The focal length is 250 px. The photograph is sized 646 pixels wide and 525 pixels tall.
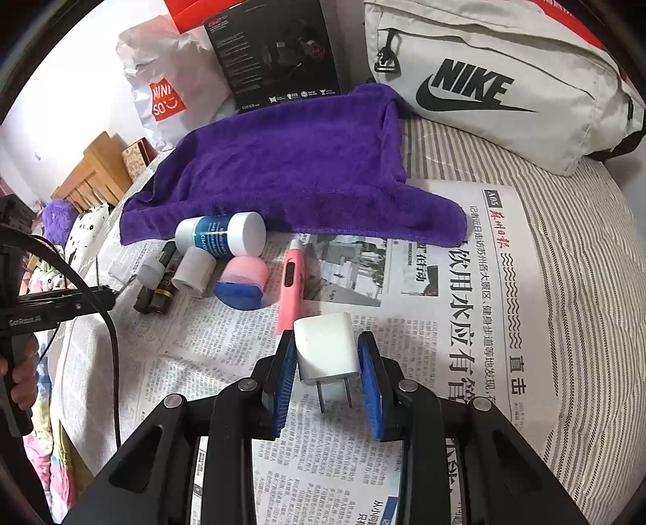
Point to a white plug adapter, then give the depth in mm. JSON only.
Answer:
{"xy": [326, 346], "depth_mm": 103}

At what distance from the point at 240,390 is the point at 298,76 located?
45.4 centimetres

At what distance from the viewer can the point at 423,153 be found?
0.227 m

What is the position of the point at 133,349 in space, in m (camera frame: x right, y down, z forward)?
(-0.174, 0.067, 0.165)

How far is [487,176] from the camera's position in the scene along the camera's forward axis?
0.635ft

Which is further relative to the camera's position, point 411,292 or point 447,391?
point 411,292

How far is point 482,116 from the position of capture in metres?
0.196

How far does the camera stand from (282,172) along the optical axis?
24.2cm

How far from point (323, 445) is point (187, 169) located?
14.93 inches

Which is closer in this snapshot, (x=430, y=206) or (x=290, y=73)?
(x=430, y=206)

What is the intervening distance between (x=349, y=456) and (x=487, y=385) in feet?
0.274

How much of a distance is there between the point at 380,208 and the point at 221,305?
135 millimetres

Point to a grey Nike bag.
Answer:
(504, 81)

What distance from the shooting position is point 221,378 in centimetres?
13.9

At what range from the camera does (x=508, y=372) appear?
0.107 m

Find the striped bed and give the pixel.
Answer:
[585,263]

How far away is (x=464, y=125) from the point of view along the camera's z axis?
0.743 ft

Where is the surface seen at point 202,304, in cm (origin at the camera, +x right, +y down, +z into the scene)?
(-10.1, 2.4, 18.0)

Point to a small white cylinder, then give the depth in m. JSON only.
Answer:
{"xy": [194, 272], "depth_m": 0.169}

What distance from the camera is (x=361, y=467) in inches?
3.95

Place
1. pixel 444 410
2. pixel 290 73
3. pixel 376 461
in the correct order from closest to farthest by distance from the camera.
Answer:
1. pixel 444 410
2. pixel 376 461
3. pixel 290 73
